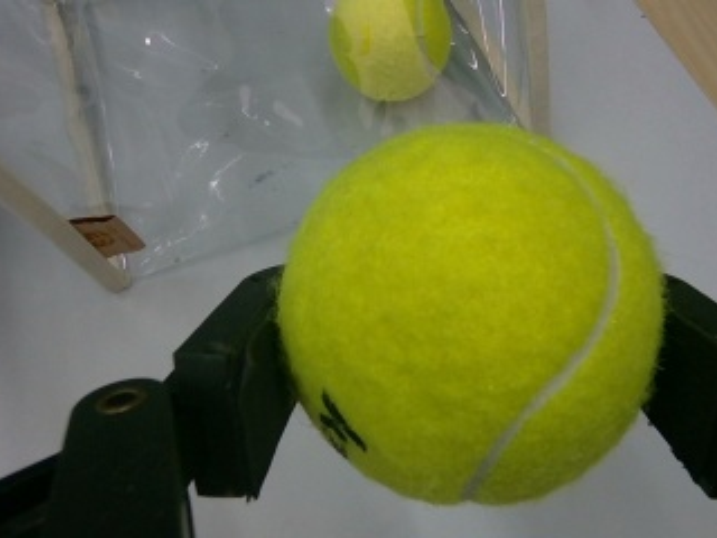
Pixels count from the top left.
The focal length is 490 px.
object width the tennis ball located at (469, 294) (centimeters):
6
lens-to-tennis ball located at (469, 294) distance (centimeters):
6
